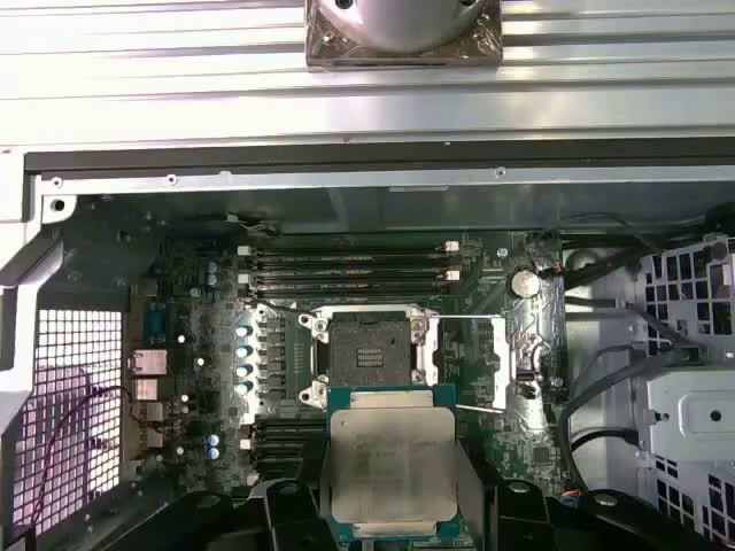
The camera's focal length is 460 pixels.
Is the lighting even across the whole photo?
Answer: No, the metal at the top is very bright while parts of the case interior are dark.
camera to the spot at column 467, row 210 distance pls
In centimeters, please. Round it. Spell it out.
Answer: twenty-eight centimetres
Is it the case that the spot at column 432, row 147 is closer to the camera than the cpu at column 392, row 466?
Answer: nope
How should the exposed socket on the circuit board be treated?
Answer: Avoid touching its delicate contacts.
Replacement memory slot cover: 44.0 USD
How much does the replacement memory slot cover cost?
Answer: 44.0 USD
Looking at this photo, is the spot at column 98, row 287 farther from the camera than the spot at column 232, row 408?
Answer: nope
Is the separation between the spot at column 561, row 528 and the camera under 20 centimetres?
Answer: yep
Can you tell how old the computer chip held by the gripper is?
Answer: No, the photo doesn't show how old the chip is.
